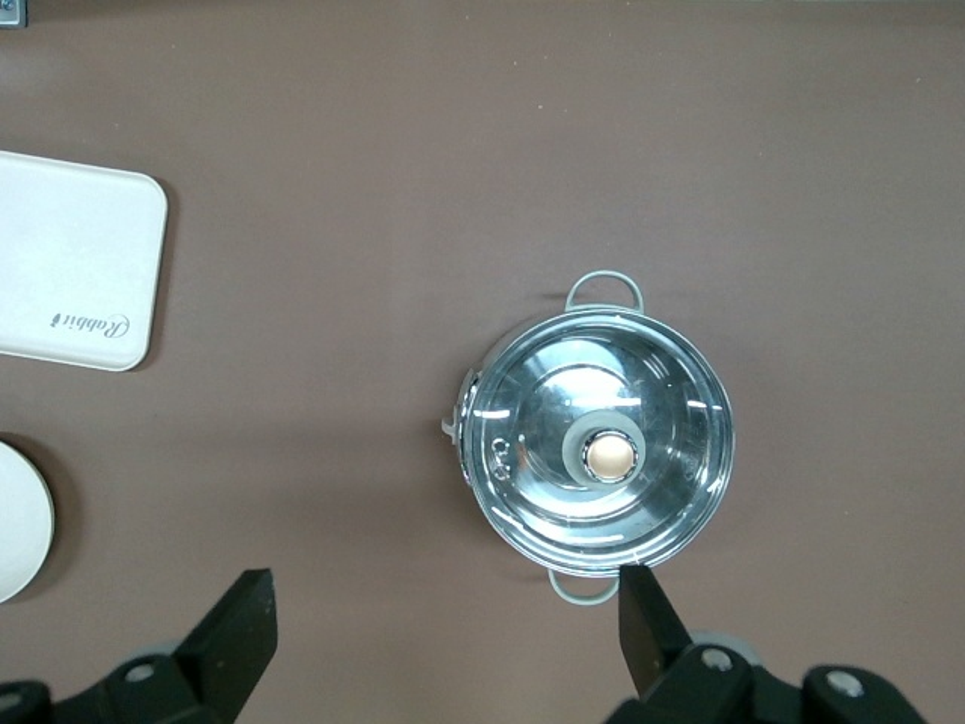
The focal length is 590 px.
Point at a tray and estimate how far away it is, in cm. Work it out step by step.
Pixel: (76, 266)
Edges: (59, 362), (87, 165)
Apparent size = √((87 - 59)² + (362 - 165)²) = 199 px
True size ≈ 22.1 cm
Depth = focal length · true size / apparent size = 590 · 22.1 / 199 = 65.5 cm
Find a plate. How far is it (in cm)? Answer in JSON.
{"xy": [18, 521], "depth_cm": 64.5}
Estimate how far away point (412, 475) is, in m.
0.65
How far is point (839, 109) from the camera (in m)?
0.63
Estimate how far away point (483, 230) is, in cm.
64.3
